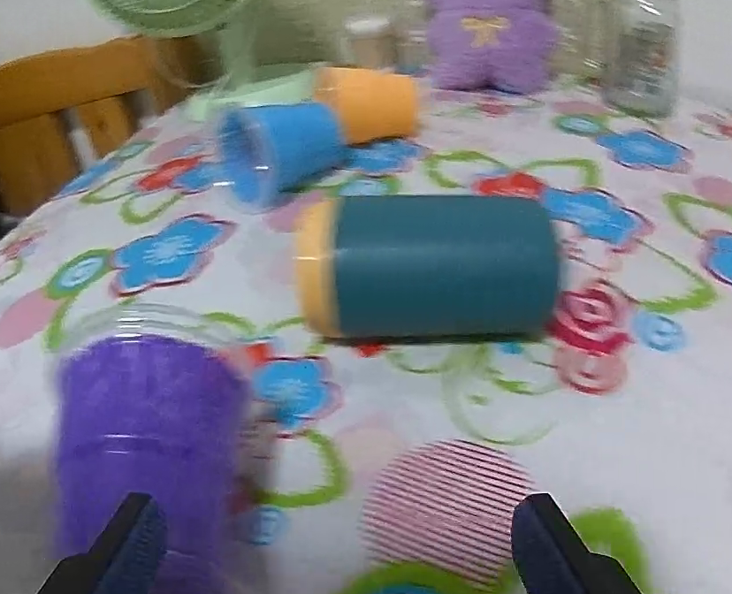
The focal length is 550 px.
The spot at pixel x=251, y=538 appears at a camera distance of 17 cm.
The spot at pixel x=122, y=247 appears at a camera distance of 36 cm.
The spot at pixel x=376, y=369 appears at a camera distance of 23 cm.
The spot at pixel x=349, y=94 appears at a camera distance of 40 cm.
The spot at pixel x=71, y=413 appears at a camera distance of 15 cm.
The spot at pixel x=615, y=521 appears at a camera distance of 16 cm.
